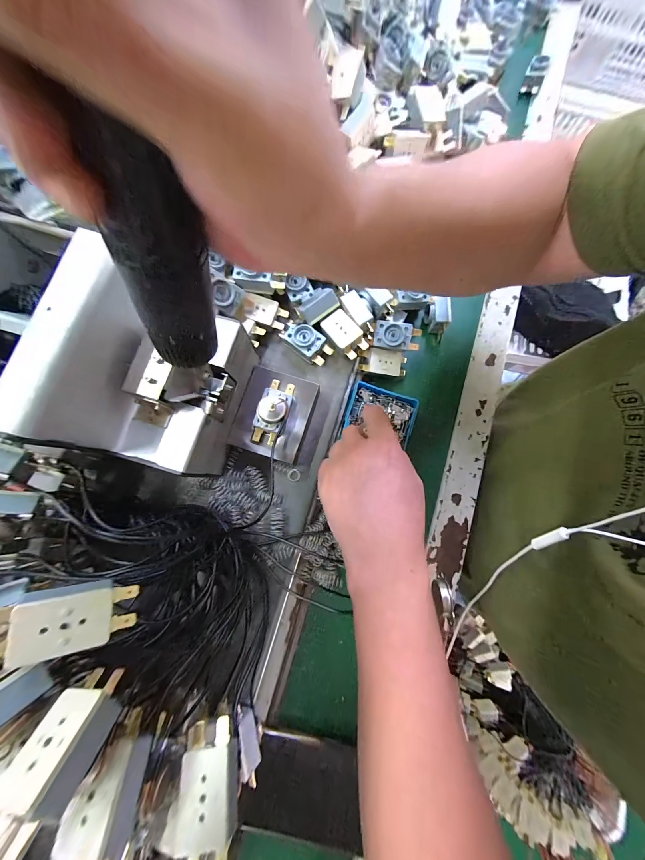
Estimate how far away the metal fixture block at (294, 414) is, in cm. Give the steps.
Opposite edges: (287, 374), (259, 455)
Actual size ≈ 8.4 cm
Size in pixels = √((287 - 259)² + (455 - 374)²) = 86 px
Focal length ≈ 290 px
Depth = focal length · actual size / size in pixels = 290 · 8.4 / 86 = 28.3 cm
